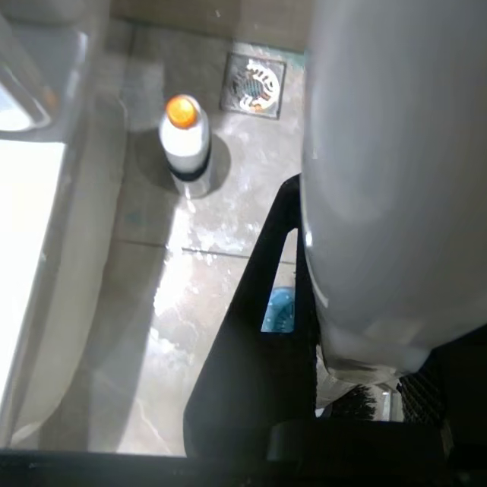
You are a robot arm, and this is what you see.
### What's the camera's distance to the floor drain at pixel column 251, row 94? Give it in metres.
0.869 metres

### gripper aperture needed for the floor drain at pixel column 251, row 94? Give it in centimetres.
10.4 centimetres

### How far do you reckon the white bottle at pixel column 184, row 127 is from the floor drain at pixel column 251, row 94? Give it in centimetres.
34.6 centimetres

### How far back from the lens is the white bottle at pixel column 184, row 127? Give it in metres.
0.546 metres

